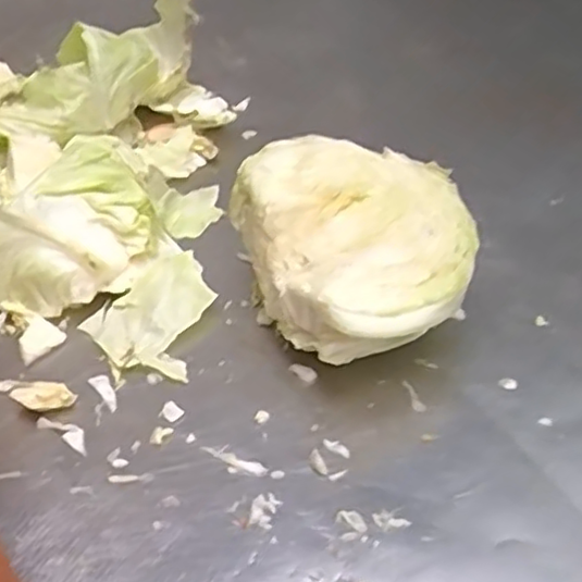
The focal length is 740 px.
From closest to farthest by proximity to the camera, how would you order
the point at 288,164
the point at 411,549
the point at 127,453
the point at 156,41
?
the point at 411,549 < the point at 127,453 < the point at 288,164 < the point at 156,41

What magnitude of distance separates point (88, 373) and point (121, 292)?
68 millimetres

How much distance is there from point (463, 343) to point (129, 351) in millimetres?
213

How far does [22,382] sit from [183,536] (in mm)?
143

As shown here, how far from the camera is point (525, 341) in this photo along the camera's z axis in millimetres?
484

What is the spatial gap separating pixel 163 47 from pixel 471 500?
508mm

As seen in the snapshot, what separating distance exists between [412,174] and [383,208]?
37mm

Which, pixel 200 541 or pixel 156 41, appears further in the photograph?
pixel 156 41

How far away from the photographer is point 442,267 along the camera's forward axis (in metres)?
0.43

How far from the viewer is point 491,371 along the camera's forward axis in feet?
1.50

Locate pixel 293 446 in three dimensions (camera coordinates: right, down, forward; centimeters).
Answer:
(0.1, 8.8, 41.9)

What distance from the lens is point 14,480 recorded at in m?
0.40

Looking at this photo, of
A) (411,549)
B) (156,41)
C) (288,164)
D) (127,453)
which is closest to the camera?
(411,549)

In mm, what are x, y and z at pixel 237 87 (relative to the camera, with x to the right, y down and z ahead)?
(-54, -207, 757)

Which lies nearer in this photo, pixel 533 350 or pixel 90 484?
pixel 90 484

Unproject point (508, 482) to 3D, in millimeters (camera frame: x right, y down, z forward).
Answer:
(118, 104, 403)

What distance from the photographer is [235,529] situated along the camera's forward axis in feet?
1.26

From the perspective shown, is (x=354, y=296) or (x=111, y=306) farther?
(x=111, y=306)

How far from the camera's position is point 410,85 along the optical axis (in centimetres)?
89.4

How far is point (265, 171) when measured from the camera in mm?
451

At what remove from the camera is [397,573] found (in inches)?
14.39

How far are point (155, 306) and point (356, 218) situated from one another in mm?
141

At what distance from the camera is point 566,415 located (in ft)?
1.42
